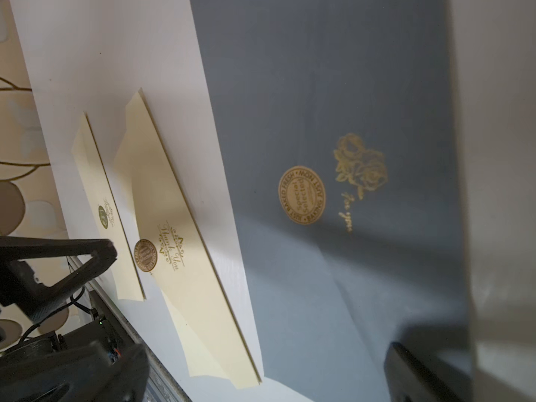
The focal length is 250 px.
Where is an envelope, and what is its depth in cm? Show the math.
Pixel: (216, 351)
Edge pixels: (124, 135), (225, 377)
Apparent size = sqrt((225 - 124)^2 + (377 - 135)^2) = 262 px
True size: about 22.0 cm
Distance from the camera = focal length * true size / apparent size = 250 * 22.0 / 262 = 21.0 cm
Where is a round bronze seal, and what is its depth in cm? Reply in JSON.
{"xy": [146, 254], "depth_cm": 26.2}
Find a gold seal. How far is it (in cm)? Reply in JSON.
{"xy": [300, 189], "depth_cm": 11.7}
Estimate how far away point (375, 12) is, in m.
0.082
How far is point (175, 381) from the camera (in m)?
0.306
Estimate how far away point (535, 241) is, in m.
0.070
